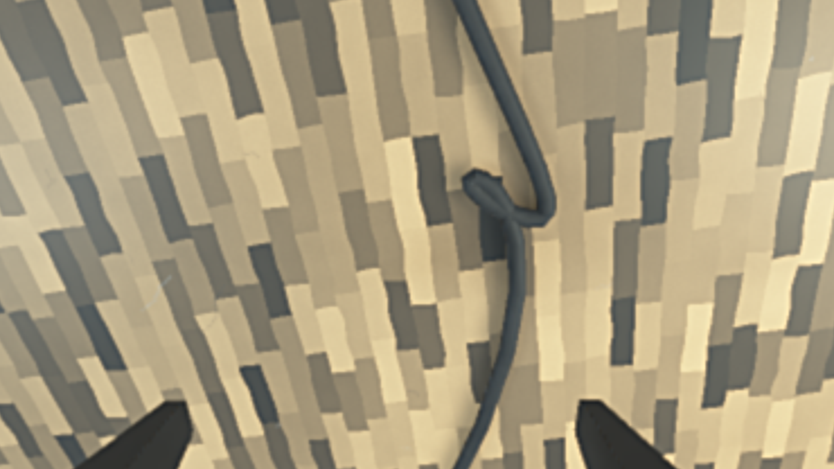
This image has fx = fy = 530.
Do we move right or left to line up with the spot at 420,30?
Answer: My answer: right.
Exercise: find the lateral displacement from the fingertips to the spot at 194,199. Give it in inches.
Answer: Something like 2.7 in to the left.
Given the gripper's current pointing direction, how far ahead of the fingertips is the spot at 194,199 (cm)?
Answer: 6.6 cm or so.
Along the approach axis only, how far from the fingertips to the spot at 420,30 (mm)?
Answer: Roughly 65 mm.
